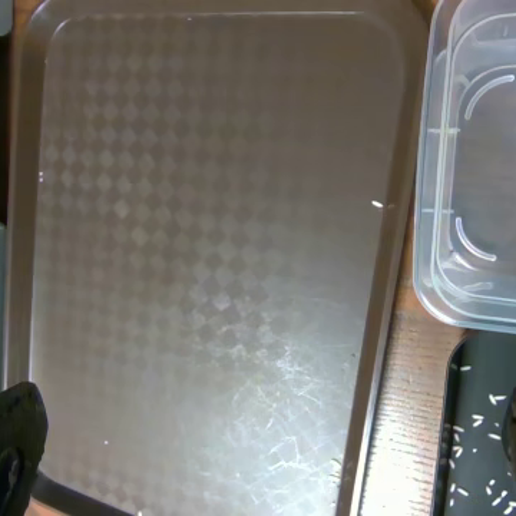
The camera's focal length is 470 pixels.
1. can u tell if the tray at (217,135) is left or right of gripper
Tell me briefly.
Left, I think.
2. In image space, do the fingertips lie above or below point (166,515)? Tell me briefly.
In the image, the fingertips are above point (166,515).
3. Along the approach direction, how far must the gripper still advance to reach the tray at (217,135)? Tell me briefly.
Approx. 9.7 inches.
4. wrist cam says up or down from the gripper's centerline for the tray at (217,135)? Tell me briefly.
Up, in the camera frame.
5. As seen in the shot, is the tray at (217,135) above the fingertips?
Yes.
